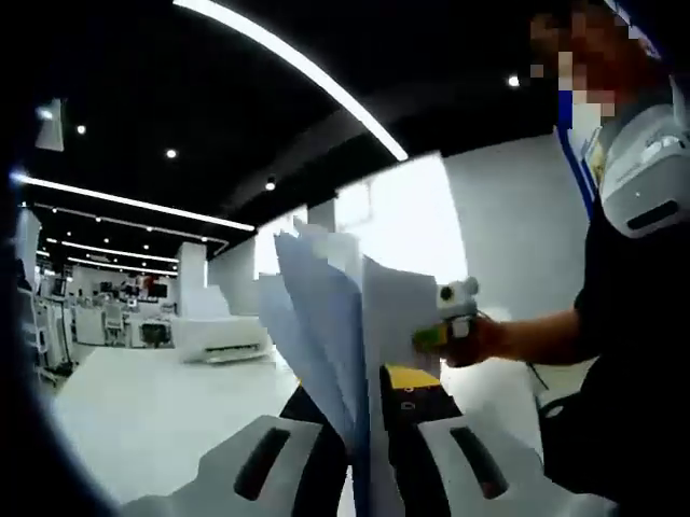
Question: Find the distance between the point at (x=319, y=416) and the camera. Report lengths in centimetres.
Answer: ~6.9 cm

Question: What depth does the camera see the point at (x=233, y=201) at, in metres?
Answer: ~3.797 m

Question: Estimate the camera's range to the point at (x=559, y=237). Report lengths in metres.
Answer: ~1.803 m

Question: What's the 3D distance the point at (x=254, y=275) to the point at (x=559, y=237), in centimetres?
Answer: ~528.5 cm

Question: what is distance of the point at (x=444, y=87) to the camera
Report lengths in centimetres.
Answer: ~192.5 cm

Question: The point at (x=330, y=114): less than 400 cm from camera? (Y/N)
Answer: Y

